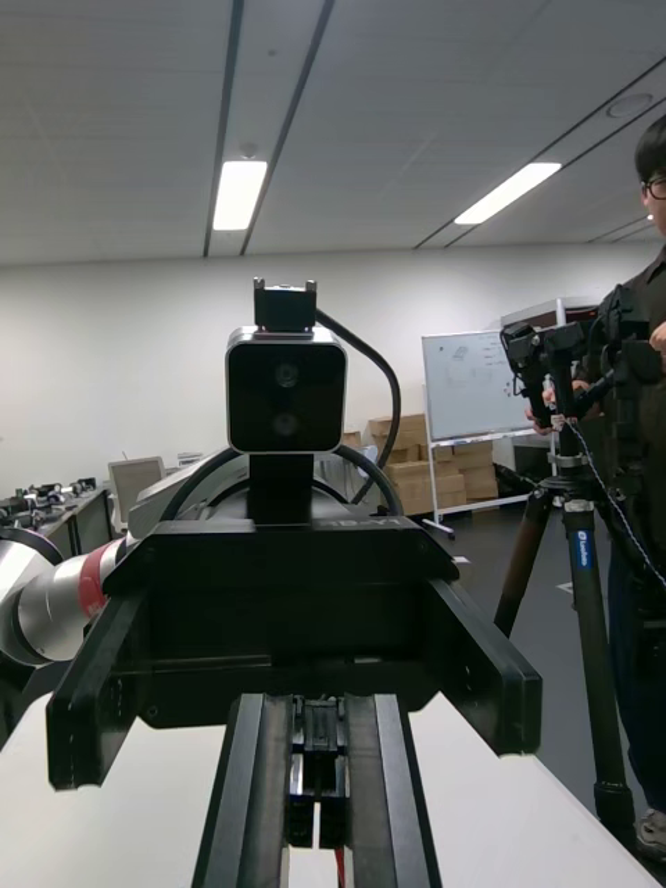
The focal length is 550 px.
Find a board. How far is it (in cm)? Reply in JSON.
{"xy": [464, 383], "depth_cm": 477.9}
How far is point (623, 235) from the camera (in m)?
5.791
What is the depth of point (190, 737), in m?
0.811
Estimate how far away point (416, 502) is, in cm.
481.9
